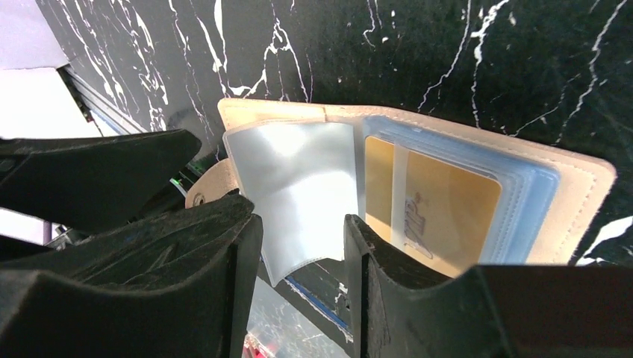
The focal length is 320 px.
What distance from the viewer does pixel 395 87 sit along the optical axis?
12.4 cm

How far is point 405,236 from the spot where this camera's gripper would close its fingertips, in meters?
0.048

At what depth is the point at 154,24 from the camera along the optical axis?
22.4cm

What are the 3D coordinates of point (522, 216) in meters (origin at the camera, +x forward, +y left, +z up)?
(0.107, -0.068, -0.011)

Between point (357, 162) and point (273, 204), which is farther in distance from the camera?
point (273, 204)

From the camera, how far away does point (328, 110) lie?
0.489 feet

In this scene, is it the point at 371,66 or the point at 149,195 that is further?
the point at 149,195

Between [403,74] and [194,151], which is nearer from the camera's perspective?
[403,74]

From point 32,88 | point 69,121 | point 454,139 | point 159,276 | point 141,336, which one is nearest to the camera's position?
point 141,336

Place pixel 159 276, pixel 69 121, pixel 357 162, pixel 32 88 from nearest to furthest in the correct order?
pixel 159 276 < pixel 357 162 < pixel 32 88 < pixel 69 121

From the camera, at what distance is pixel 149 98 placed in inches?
12.21

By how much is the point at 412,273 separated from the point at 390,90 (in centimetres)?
7.6

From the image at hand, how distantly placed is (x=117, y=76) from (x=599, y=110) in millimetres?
396

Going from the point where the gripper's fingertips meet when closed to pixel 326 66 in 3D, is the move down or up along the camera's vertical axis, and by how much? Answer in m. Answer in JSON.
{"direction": "up", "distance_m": 0.068}

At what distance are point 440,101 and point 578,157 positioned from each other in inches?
1.77

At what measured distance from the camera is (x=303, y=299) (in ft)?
1.065

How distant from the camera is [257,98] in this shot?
19.0 centimetres

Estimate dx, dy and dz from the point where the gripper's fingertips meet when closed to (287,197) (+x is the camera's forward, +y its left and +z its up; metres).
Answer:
(0.021, 0.008, 0.010)

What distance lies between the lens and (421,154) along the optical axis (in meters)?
0.120

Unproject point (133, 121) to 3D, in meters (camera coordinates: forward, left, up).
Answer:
(0.396, 0.226, 0.074)

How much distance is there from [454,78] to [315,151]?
7.0cm

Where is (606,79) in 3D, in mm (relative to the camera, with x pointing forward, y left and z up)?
(82, -74, 26)

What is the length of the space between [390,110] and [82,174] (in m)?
0.145

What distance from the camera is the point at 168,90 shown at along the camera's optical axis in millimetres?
270

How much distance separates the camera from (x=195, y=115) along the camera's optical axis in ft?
0.857

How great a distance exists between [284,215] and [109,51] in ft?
0.904

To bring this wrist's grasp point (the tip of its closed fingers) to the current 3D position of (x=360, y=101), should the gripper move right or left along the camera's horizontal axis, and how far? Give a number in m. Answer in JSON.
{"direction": "right", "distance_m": 0.027}
